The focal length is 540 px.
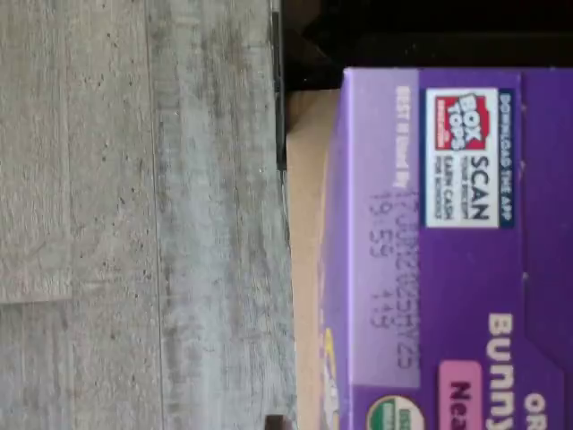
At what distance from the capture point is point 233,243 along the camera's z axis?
36.8cm

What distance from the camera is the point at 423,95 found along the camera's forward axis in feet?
0.317

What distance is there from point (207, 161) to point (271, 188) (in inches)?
1.89

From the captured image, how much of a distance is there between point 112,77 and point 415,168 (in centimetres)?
32.6

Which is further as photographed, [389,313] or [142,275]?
[142,275]

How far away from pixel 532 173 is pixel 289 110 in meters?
0.217

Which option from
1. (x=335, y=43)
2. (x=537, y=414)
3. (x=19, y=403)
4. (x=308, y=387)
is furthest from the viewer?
(x=19, y=403)

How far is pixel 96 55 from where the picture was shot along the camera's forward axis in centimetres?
37.3

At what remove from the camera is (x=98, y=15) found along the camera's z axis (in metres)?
0.376

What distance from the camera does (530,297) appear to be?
0.308 ft

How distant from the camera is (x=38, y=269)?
1.186ft

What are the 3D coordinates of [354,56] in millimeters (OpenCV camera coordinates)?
(28, -78, 253)

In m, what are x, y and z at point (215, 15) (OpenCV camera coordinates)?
(-0.055, -0.146, 0.379)

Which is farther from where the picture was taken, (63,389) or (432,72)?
(63,389)

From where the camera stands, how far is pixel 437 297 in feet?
0.309

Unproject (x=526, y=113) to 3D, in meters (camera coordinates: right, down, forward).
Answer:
(0.041, -0.020, 0.096)

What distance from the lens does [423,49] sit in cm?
24.8

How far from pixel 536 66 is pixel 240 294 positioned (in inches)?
8.76

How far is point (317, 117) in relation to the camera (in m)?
0.300

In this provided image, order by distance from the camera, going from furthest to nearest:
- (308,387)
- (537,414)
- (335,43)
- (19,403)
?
(19,403) → (308,387) → (335,43) → (537,414)

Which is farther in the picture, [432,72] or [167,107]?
[167,107]

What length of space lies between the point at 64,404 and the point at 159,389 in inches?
2.45

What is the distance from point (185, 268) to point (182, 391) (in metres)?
0.081
